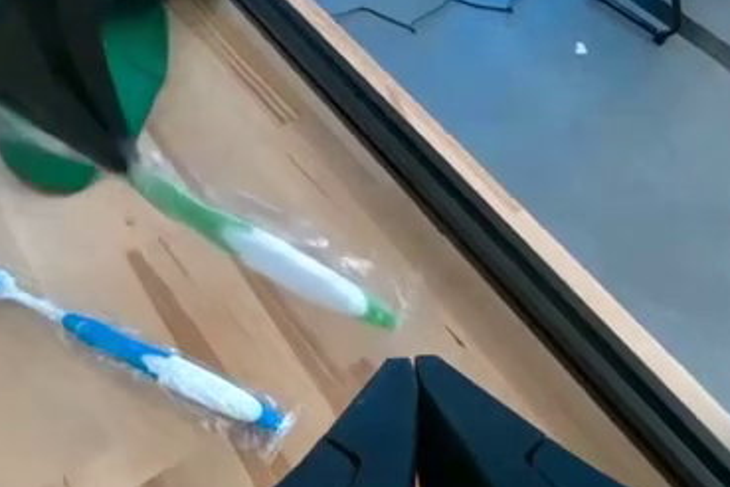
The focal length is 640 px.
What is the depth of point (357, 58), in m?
0.388
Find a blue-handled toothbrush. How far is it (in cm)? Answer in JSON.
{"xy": [161, 365], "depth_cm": 28.6}
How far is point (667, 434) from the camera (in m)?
0.259
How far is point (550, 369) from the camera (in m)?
0.287
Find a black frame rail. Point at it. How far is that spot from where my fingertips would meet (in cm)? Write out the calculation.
Where the fingertips would meet: at (422, 377), depth: about 10.9 cm
Black frame rail: at (697, 464), depth: about 25.1 cm
Ahead = object depth - fingertip depth = 25.1 - 10.9 = 14.2 cm
Right of the fingertips: about 12.3 cm
Down from the fingertips: about 5.9 cm
Straight-line distance = sqrt(ahead^2 + right^2 + down^2) = sqrt(14.2^2 + 12.3^2 + 5.9^2) = 19.7 cm
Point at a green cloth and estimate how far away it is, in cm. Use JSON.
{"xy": [60, 173], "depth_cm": 34.7}
